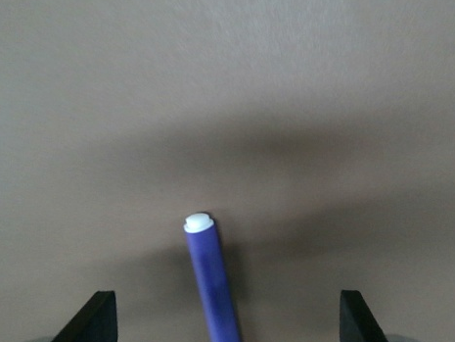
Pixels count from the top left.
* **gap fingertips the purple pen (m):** 0.033
